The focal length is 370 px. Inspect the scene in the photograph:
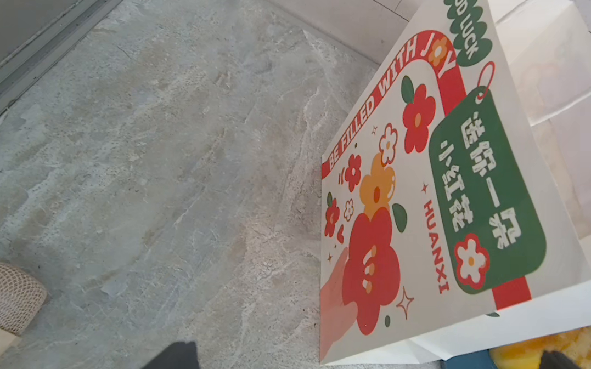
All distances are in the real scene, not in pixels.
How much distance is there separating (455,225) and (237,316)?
21.8 centimetres

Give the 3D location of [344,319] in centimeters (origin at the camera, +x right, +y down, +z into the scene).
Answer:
(4.3, 10.3, 31.1)

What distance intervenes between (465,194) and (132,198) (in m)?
0.290

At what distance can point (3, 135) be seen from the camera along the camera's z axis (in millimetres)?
358

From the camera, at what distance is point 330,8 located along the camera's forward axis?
53.4 cm

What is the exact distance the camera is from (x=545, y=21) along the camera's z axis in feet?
0.787

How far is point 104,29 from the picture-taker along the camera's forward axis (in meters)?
0.429

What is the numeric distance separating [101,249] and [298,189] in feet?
0.583

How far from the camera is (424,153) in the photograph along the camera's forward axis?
23.0 centimetres

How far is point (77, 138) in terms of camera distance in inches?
14.71

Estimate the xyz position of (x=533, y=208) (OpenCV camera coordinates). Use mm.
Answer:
(106, 11, 147)

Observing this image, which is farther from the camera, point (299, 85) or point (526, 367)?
point (299, 85)

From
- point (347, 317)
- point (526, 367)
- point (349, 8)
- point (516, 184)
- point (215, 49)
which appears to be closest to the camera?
point (516, 184)

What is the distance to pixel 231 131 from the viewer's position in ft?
1.384

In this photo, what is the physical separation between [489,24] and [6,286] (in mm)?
329

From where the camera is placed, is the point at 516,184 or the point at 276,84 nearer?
the point at 516,184

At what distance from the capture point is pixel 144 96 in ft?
1.346

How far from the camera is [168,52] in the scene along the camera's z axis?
44.1 centimetres

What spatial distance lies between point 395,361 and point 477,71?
0.890ft

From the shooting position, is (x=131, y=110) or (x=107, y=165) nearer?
(x=107, y=165)

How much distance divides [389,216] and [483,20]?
0.459ft

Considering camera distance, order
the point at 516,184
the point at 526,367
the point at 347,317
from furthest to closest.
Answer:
the point at 526,367
the point at 347,317
the point at 516,184

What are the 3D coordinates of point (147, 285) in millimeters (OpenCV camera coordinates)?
(-113, 74, 338)
